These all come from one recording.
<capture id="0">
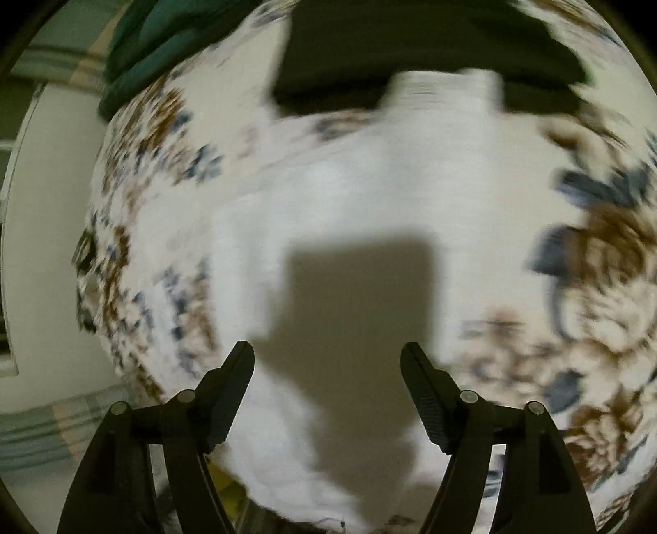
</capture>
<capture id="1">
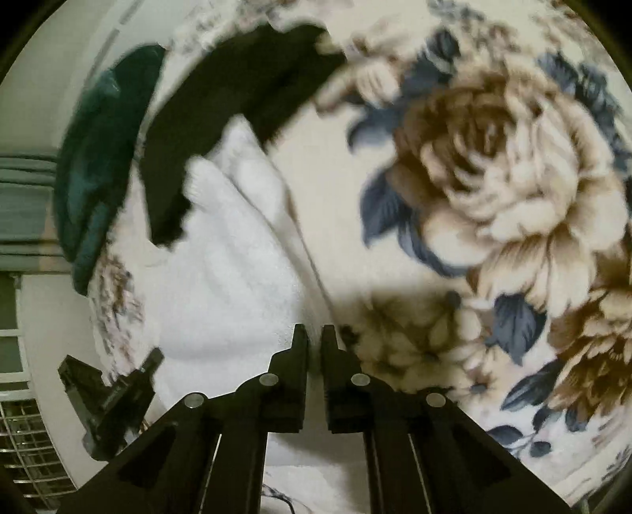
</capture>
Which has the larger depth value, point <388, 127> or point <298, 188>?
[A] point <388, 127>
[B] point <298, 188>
B
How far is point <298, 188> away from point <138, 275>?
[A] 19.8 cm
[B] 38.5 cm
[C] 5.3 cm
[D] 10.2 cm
B
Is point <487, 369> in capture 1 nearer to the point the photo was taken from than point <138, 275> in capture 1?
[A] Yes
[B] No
A
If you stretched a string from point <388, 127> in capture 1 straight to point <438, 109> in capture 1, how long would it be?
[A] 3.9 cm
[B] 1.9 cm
A
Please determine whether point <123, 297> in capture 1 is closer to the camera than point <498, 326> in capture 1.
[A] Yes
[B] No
B
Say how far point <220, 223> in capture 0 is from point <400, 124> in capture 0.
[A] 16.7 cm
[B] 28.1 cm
A
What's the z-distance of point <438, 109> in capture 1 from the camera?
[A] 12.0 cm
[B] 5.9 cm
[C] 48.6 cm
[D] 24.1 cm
A
